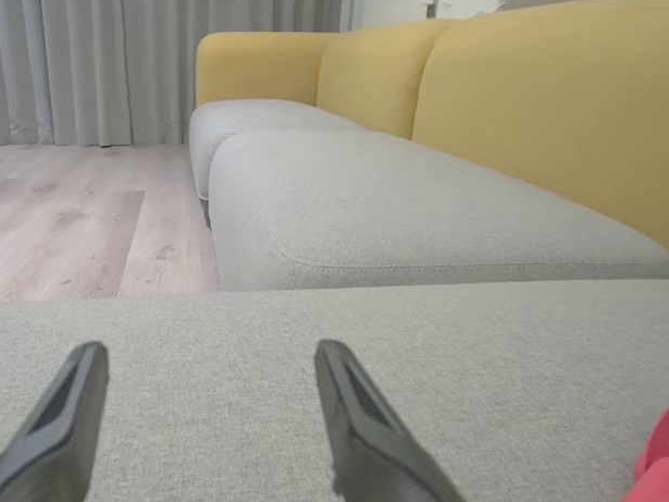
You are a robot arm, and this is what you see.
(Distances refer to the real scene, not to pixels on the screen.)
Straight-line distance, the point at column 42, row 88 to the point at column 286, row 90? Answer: 5.7 feet
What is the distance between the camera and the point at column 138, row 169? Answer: 9.2 feet
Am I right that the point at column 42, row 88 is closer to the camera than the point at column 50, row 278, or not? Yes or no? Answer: no
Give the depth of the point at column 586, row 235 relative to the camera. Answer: 2.6 feet
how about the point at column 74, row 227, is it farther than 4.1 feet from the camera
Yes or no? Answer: yes
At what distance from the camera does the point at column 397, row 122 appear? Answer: 6.2 feet
